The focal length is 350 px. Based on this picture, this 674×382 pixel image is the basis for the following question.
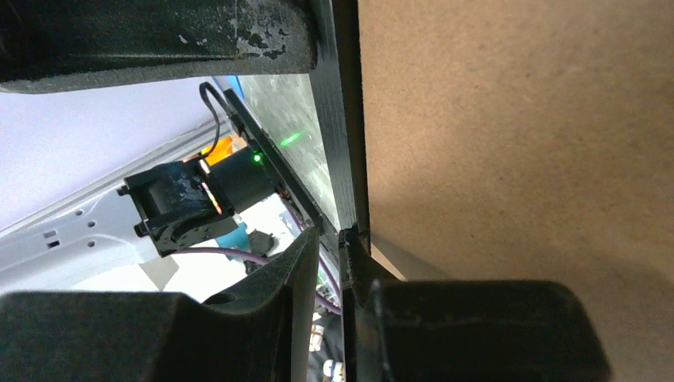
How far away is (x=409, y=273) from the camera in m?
0.141

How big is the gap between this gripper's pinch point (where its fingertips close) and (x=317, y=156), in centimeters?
9.7

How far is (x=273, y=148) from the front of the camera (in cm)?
36.9

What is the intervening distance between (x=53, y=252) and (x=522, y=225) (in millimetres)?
356

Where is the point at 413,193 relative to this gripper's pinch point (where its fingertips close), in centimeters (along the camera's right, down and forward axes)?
(2.6, -1.7, -4.9)

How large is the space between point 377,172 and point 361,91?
29 millimetres

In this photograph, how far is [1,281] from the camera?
0.269 metres

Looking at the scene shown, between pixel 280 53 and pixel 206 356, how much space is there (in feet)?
0.217

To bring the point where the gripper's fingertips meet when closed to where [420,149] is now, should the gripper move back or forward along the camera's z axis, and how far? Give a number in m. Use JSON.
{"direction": "back", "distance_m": 0.065}

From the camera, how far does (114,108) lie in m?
0.558

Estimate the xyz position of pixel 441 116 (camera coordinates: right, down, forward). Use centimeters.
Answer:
(2.0, -1.5, 7.1)

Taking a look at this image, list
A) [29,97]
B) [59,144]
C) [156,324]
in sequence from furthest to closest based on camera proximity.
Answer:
[59,144] > [29,97] > [156,324]

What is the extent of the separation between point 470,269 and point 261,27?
0.266 feet

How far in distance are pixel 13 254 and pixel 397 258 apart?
31.8cm

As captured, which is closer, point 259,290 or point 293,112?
point 259,290

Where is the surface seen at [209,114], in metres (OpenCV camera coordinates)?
(-0.272, -0.151, 0.698)

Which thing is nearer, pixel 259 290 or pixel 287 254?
pixel 259 290

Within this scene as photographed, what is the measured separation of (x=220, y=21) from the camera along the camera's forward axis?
0.252 ft

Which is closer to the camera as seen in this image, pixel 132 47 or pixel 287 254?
pixel 132 47

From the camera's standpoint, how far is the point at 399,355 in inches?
1.16

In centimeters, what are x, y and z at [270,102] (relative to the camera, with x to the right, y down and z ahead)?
(-5.7, -6.9, 27.2)

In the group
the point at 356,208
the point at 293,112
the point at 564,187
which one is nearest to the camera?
the point at 564,187

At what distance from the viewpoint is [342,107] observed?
0.317 ft

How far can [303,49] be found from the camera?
3.25 inches

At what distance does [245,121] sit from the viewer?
0.389 metres

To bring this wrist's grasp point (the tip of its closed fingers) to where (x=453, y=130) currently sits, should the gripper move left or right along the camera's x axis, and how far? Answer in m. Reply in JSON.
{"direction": "right", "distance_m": 0.028}

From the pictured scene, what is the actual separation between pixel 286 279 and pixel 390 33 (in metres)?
0.061
